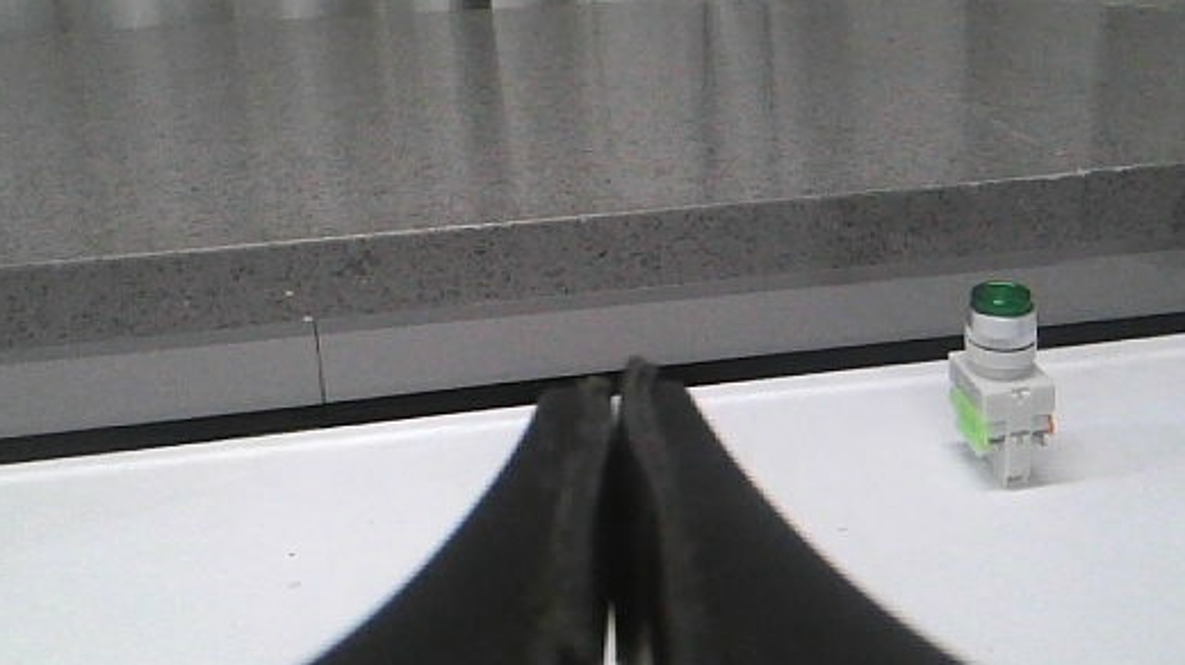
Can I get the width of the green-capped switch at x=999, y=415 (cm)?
About 3.9 centimeters.

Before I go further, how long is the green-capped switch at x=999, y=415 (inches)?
About 3.3 inches.

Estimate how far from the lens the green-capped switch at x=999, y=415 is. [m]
About 0.449 meters.

